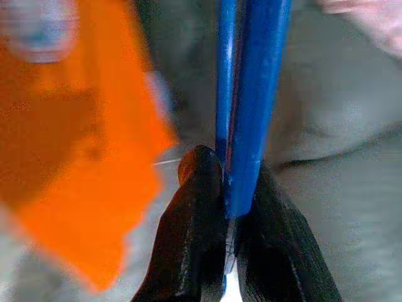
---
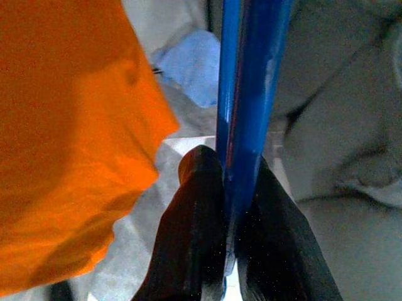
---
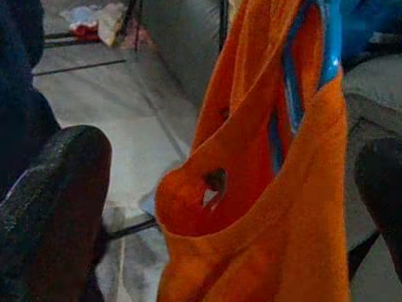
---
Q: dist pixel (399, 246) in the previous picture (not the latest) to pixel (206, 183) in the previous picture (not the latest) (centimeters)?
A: 39.8 centimetres
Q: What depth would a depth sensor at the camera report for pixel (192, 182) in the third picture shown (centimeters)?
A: 33.7 centimetres
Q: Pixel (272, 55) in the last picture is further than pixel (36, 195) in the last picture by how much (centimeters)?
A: 15.7 centimetres
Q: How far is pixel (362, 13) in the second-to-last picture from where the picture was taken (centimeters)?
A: 36.2 centimetres
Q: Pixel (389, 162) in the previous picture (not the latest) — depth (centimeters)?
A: 33.4 centimetres
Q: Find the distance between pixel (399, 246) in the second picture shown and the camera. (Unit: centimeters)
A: 33.9 centimetres
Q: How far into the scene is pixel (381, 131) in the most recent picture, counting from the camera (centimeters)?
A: 65.2 centimetres
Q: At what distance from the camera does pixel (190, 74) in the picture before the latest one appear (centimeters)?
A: 81.6 centimetres
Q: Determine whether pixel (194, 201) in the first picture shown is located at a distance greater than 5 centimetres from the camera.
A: yes
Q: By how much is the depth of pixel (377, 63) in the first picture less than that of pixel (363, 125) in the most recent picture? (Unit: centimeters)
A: 30.5 centimetres
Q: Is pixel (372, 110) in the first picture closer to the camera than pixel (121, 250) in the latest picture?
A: yes
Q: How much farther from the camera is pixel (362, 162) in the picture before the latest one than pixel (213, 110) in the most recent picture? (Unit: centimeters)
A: 5.6 centimetres
